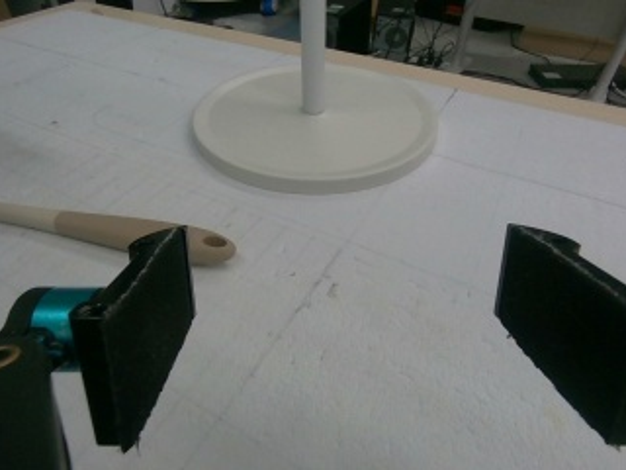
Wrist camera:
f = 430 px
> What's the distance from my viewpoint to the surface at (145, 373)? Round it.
Depth: 0.08 metres.
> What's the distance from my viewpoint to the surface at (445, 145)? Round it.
Depth: 0.35 metres.
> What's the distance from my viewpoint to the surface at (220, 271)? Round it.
Depth: 0.24 metres.
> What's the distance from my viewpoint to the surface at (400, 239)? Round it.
Depth: 0.27 metres.
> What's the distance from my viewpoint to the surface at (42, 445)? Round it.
Depth: 0.04 metres.
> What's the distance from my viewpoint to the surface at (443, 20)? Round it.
Depth: 2.73 metres.
